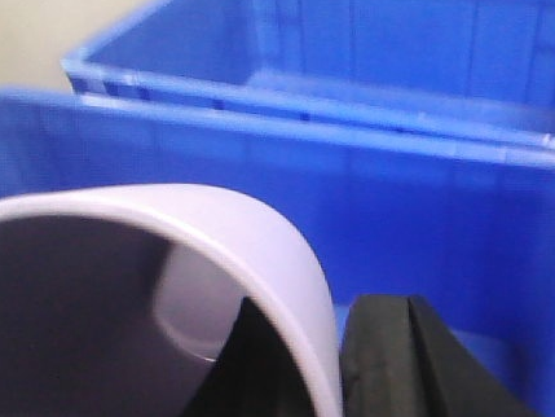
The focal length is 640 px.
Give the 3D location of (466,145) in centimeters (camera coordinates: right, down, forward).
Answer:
(11.2, -3.7, 37.2)

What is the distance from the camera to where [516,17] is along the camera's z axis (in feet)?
2.039

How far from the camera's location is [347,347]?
0.355ft

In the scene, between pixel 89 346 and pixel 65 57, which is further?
pixel 65 57

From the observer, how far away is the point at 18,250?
128 millimetres

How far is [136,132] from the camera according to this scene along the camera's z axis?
1.458ft

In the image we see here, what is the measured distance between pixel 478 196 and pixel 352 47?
38.5 centimetres

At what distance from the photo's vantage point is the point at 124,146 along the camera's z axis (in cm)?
45.6

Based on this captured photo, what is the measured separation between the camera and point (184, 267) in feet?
0.580

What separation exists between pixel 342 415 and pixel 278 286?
20mm

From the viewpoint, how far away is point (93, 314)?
156 millimetres

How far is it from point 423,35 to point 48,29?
0.372 m

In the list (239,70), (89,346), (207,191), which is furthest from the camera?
(239,70)

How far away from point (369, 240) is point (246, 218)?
0.321 metres

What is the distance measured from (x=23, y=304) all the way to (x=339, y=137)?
0.278 m

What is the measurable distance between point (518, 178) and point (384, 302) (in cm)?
27.3

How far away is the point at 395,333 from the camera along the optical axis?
0.109 meters

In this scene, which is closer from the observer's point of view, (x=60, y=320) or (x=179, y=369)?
(x=60, y=320)

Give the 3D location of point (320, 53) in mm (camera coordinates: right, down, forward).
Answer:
(50, -182, 742)

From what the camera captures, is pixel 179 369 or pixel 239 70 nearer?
pixel 179 369

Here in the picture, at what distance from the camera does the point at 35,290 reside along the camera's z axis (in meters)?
0.138

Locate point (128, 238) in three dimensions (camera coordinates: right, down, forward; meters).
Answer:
(-0.037, 0.008, 0.165)

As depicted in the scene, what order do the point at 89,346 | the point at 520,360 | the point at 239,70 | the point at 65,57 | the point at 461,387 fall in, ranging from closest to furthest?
the point at 461,387
the point at 89,346
the point at 520,360
the point at 65,57
the point at 239,70
